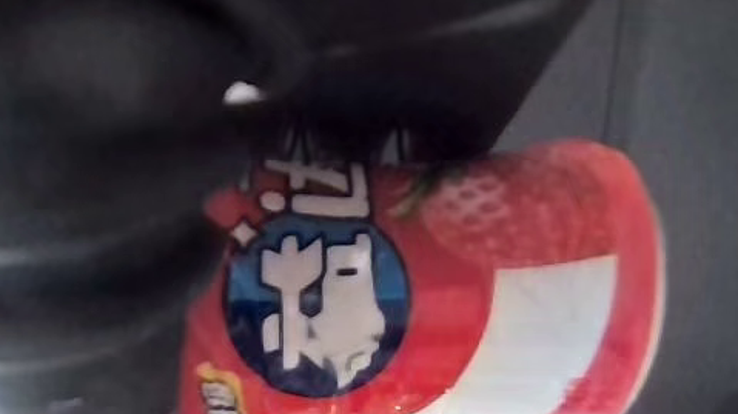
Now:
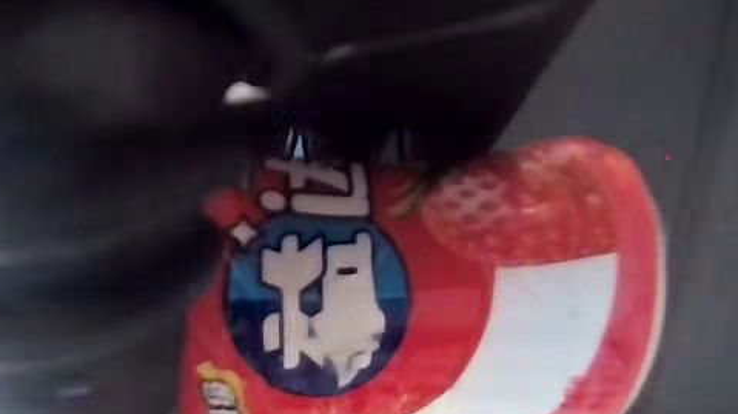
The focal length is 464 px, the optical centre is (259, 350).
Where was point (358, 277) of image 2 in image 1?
moved
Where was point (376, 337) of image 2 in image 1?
moved
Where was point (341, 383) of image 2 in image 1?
moved
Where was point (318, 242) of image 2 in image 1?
moved
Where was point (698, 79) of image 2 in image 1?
[589, 22]
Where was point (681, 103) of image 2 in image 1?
[576, 47]
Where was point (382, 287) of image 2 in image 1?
moved
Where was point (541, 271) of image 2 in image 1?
moved
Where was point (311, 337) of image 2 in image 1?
moved
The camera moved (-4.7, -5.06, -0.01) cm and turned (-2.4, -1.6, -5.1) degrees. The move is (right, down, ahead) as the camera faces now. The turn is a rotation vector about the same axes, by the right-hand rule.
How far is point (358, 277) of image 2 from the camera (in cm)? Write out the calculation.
Same point in image 1: it moved, so can't triangulate
Estimated depth ≈ 8.1 cm
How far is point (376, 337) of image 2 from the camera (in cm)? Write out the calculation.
Same point in image 1: it moved, so can't triangulate
Estimated depth ≈ 8.1 cm
